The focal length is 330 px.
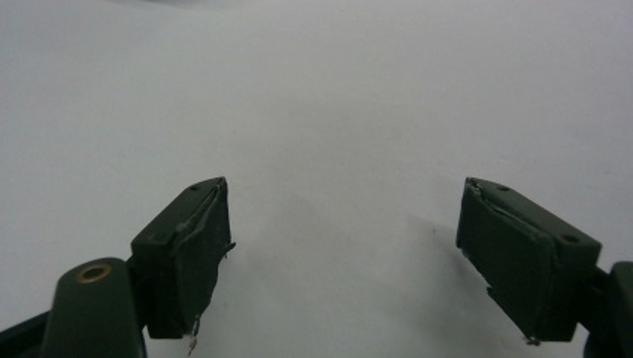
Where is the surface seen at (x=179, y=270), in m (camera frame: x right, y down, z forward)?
(-0.028, 0.019, 0.067)

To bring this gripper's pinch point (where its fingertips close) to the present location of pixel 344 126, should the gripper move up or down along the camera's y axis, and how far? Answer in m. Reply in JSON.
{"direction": "up", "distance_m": 0.031}

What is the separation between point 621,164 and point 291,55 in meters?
0.158

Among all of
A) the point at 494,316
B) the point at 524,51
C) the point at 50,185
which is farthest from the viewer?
the point at 524,51

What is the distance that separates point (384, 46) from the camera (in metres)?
0.175

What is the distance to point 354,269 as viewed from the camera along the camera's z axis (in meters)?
0.117

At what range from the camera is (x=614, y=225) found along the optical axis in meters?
0.121

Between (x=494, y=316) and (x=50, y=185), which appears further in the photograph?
(x=50, y=185)

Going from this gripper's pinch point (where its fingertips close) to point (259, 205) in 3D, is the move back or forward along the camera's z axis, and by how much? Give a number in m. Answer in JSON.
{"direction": "forward", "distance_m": 0.019}

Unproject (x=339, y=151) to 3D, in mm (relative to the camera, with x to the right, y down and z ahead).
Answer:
(10, -12, 143)

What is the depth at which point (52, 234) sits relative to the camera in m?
0.128

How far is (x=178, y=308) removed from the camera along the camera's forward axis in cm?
6.9

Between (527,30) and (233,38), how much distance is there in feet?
0.536

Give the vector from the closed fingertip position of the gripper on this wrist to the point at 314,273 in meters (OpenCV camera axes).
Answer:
(-0.009, 0.028, 0.005)

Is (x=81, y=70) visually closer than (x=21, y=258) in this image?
No

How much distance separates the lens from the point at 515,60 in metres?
0.166

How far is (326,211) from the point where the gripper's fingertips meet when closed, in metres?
0.019

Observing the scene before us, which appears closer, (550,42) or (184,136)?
(184,136)

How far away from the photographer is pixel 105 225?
12.9 cm

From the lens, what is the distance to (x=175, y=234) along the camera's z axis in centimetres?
6.9

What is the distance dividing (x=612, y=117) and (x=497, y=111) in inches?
1.96

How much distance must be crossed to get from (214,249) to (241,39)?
0.459ft

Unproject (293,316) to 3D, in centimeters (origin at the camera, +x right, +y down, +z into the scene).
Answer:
(-0.8, 4.7, 11.0)

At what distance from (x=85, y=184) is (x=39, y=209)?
1.9 cm

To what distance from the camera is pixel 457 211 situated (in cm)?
12.7

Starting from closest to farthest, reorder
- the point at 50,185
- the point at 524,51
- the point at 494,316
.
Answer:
the point at 494,316, the point at 50,185, the point at 524,51

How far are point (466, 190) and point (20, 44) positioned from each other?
0.250m
